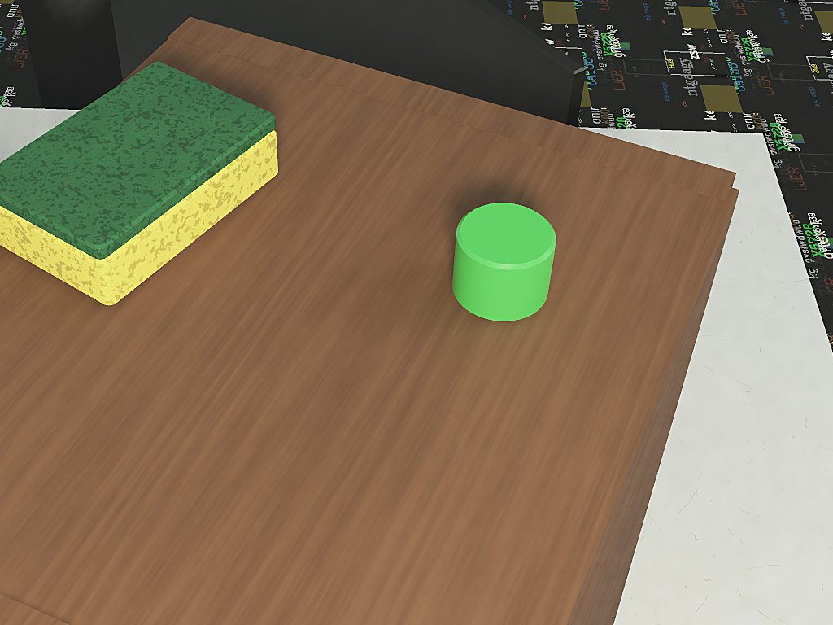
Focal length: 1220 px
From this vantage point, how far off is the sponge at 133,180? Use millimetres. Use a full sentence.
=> The distance between the lens and the sponge at 133,180 is 396 millimetres.
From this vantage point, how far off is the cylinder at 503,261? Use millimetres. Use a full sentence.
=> The distance between the lens and the cylinder at 503,261 is 378 millimetres.
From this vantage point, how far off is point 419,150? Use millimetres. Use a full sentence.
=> The distance between the lens and point 419,150 is 457 millimetres.
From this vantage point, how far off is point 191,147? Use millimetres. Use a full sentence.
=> The distance between the lens and point 191,147 is 410 millimetres.
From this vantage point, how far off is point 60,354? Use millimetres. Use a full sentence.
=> The distance between the lens and point 60,354 is 378 millimetres.
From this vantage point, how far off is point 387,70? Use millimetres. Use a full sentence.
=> The distance between the lens and point 387,70 is 697 millimetres.
